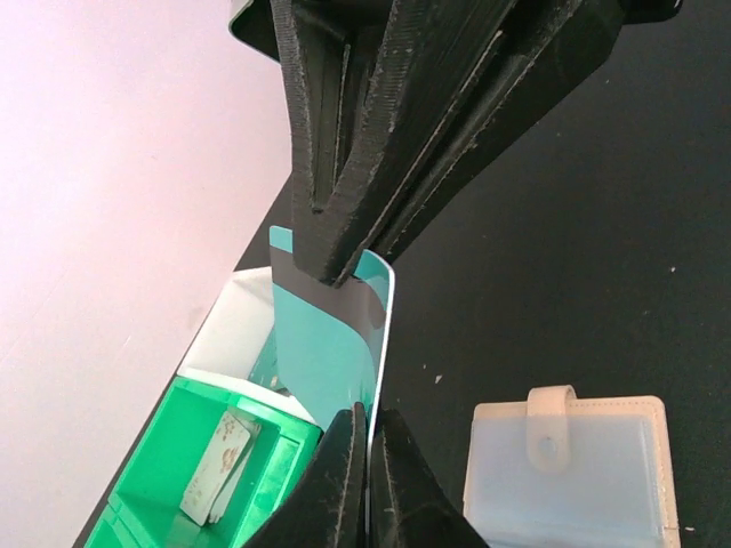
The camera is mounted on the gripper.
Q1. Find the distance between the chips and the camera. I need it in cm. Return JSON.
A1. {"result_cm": null}

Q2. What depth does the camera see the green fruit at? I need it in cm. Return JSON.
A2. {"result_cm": null}

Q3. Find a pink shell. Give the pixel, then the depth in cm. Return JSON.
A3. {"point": null, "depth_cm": null}

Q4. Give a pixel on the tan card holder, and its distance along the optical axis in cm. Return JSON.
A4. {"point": [571, 468], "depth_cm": 22.4}

